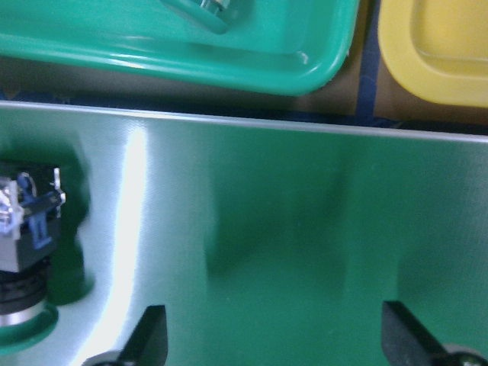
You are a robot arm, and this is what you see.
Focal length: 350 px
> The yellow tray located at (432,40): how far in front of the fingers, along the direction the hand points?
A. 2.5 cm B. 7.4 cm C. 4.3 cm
C.
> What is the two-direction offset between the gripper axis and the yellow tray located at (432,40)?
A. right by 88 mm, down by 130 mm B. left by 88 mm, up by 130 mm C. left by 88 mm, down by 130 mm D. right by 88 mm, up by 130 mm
D.
